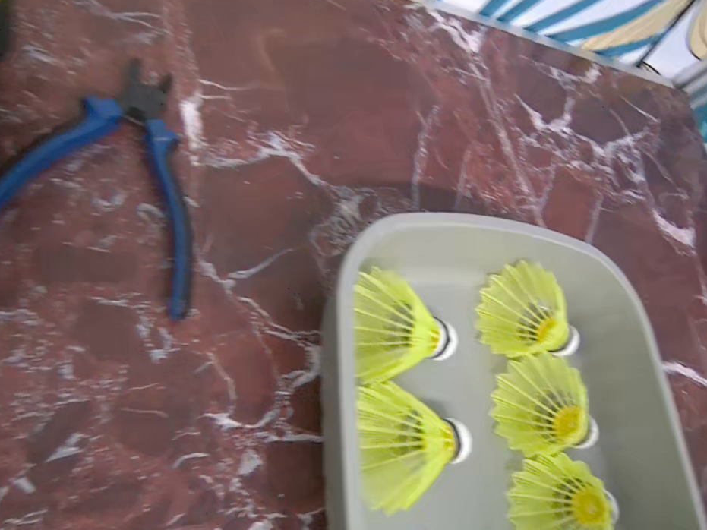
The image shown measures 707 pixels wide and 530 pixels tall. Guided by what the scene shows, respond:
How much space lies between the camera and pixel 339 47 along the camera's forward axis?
415 millimetres

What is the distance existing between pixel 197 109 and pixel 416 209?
0.574 ft

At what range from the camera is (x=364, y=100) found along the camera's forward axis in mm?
410

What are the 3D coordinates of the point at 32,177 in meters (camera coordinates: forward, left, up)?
(0.262, 0.175, 0.045)

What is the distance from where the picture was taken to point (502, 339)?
380 mm

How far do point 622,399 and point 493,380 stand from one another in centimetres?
9.8

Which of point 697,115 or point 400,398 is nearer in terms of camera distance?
point 400,398

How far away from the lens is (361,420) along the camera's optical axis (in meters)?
0.29

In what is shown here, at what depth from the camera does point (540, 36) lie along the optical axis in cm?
61.4

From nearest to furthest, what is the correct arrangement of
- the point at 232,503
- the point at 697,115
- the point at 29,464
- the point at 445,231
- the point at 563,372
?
the point at 29,464 < the point at 232,503 < the point at 445,231 < the point at 563,372 < the point at 697,115

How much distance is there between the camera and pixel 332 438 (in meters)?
0.27

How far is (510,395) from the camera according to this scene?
37.0 cm

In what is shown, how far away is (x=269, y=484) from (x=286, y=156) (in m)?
0.20

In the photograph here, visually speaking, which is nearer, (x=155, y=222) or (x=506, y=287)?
(x=155, y=222)

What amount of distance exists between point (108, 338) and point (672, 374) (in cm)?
48.5

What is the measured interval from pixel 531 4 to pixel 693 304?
33.6cm

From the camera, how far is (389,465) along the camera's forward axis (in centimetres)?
28.3

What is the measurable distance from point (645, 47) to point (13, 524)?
0.77 metres

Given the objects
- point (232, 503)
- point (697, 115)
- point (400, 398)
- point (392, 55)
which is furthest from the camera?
point (697, 115)

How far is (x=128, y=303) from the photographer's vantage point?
26.9 cm

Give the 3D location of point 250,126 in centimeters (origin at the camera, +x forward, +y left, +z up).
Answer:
(34.7, 7.2, 8.9)

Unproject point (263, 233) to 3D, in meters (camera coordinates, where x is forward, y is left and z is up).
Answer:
(0.325, 0.059, 0.019)
